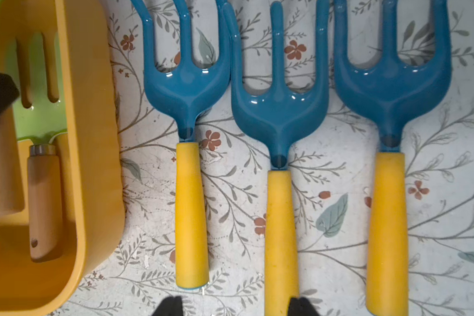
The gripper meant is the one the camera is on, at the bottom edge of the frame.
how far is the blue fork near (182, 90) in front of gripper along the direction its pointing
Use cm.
15 cm

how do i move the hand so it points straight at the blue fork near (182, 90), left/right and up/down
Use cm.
left: 5 cm, then up: 3 cm

